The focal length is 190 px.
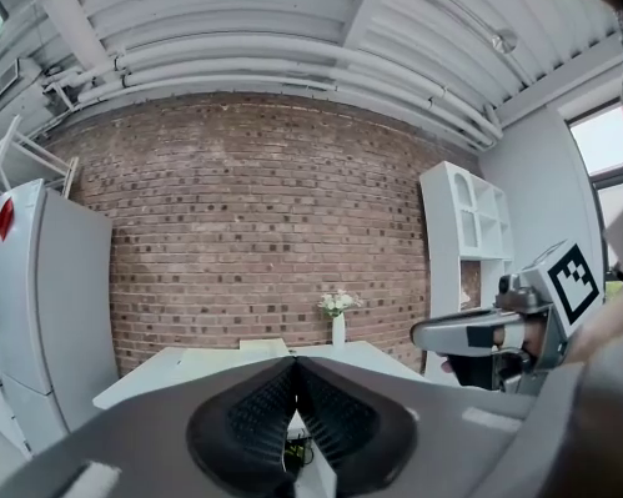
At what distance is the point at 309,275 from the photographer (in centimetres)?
110.4

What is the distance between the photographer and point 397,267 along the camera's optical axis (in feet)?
4.186

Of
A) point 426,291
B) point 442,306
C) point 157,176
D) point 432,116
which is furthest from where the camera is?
point 432,116

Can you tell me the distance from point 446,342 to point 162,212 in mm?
1315

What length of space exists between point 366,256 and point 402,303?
449 mm

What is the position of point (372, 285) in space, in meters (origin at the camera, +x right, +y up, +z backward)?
(0.406, -0.235, -1.203)

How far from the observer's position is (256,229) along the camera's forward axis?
106.5cm

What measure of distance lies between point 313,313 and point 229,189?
2.977 feet

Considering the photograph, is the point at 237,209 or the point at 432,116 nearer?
the point at 237,209

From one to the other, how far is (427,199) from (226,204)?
1421mm

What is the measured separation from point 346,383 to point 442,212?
4.847ft

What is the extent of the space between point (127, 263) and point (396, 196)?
73.53 inches

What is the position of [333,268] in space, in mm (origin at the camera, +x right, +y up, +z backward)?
(139, -122, -1149)

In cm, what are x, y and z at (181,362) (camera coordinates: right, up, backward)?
(-61.6, -53.2, -68.2)

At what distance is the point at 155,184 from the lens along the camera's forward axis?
0.942 metres

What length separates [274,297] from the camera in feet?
3.384

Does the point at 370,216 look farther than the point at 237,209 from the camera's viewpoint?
Yes

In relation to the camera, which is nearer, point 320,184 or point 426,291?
point 320,184

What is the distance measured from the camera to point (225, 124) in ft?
3.655

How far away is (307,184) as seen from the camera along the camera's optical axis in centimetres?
119.0

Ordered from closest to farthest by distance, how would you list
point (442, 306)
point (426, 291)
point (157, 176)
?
1. point (157, 176)
2. point (442, 306)
3. point (426, 291)

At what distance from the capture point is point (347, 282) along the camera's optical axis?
3.805 feet

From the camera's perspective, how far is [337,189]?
48.84 inches
